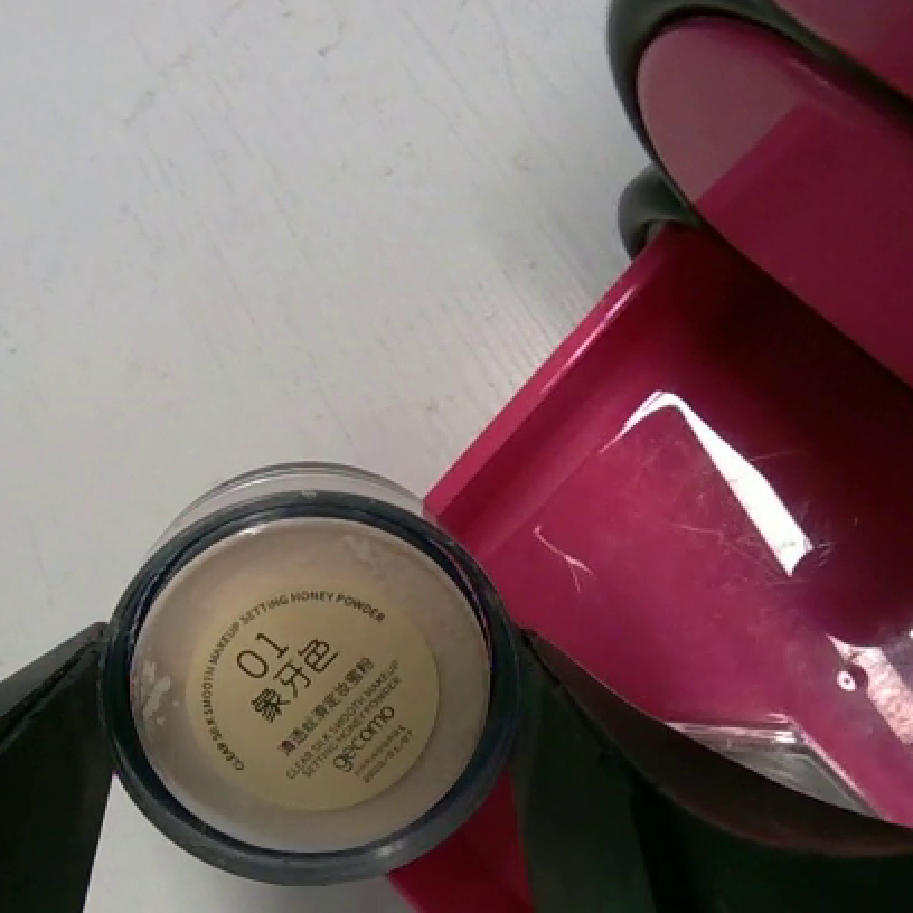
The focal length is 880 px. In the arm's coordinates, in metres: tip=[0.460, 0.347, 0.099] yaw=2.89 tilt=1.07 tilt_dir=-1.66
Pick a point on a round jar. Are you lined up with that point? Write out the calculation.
Round jar: pixel (303, 685)
Where the gripper would land if lowered vertically: (317, 647)
Gap right in the picture ~ 0.007 m
Gap up in the picture ~ -0.007 m
Picture right, in the arm's axes = (cos(yaw), sin(yaw)) = (cos(2.89), sin(2.89)) = (-0.969, 0.249)
Picture up, in the arm's axes = (-sin(yaw), cos(yaw)) = (-0.249, -0.969)
Move = gap right * picture right + gap up * picture up = 0.007 * (-0.969, 0.249) + (-0.007) * (-0.249, -0.969) = (-0.005, 0.009) m
Goal = tip + move = (0.460, 0.347) + (-0.005, 0.009) = (0.455, 0.356) m
Length of the move = sqrt((-0.005)**2 + 0.009**2) = 0.010 m
Lined up (within 0.02 m)? 0.010 < 0.02, so yes
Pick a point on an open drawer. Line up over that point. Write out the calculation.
Open drawer: pixel (757, 560)
Where the gripper would land if lowered vertically: (317, 647)
Gap right in the picture ~ 0.079 m
Gap up in the picture ~ 0.021 m
Picture right, in the arm's axes = (cos(yaw), sin(yaw)) = (cos(2.89), sin(2.89)) = (-0.969, 0.249)
Picture up, in the arm's axes = (-sin(yaw), cos(yaw)) = (-0.249, -0.969)
Move = gap right * picture right + gap up * picture up = 0.079 * (-0.969, 0.249) + 0.021 * (-0.249, -0.969) = (-0.082, -0.001) m
Goal = tip + move = (0.460, 0.347) + (-0.082, -0.001) = (0.378, 0.346) m
Length of the move = sqrt((-0.082)**2 + (-0.001)**2) = 0.082 m
Already lined up (within 0.02 m)? 0.082 >= 0.02, so no
